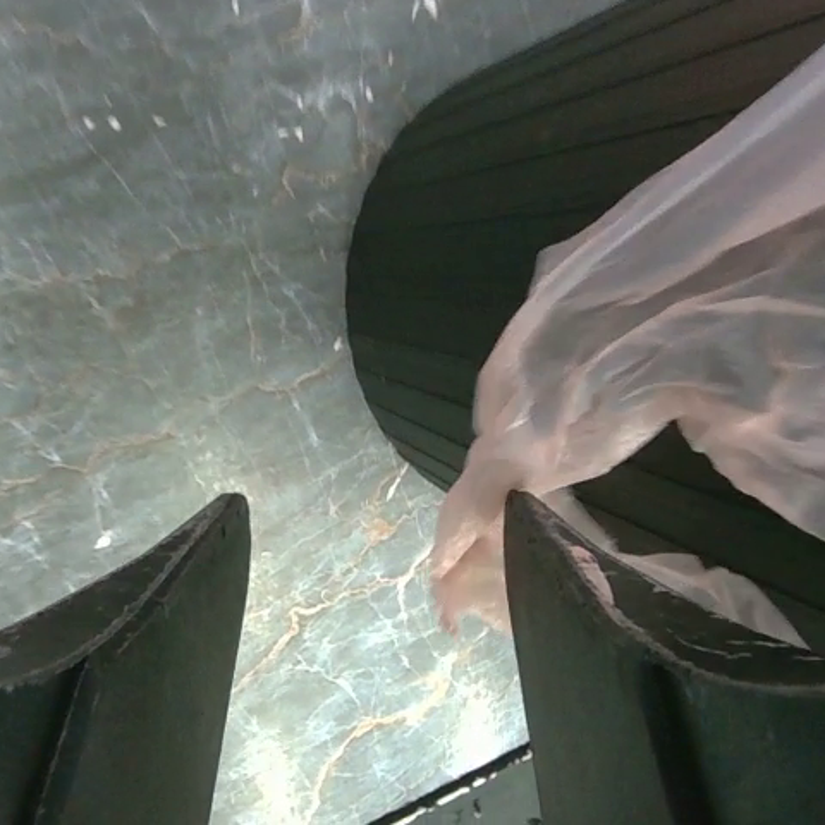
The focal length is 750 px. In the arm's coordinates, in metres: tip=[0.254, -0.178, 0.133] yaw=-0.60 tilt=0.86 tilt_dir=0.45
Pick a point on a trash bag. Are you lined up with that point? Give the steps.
Trash bag: pixel (824, 301)
Spot straight below the gripper: (198, 421)
Offset right in the picture ≈ 0.039 m
Offset up in the picture ≈ 0.042 m
Picture right, in the arm's axes = (cos(yaw), sin(yaw)) = (cos(-0.60), sin(-0.60)) = (0.825, -0.565)
Picture up, in the arm's axes = (-sin(yaw), cos(yaw)) = (0.565, 0.825)
Move = offset right × picture right + offset up × picture up = 0.039 × (0.825, -0.565) + 0.042 × (0.565, 0.825) = (0.056, 0.013) m
Goal = tip + move = (0.254, -0.178) + (0.056, 0.013) = (0.310, -0.165) m
Length of the move = √(0.056² + 0.013²) = 0.057 m
Lined up (within 0.02 m)? 0.057 ≥ 0.02, so no
